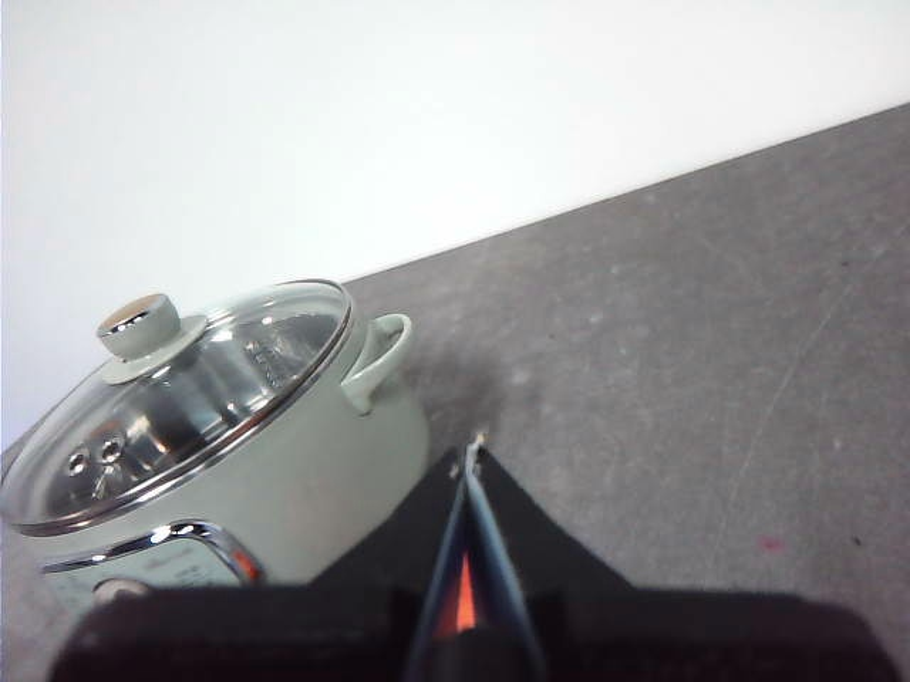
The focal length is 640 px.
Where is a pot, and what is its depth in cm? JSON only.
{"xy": [245, 436], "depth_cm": 32.4}
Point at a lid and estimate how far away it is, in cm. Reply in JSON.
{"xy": [83, 453], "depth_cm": 39.2}
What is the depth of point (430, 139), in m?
0.786
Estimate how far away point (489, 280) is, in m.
0.713
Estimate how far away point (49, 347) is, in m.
1.080
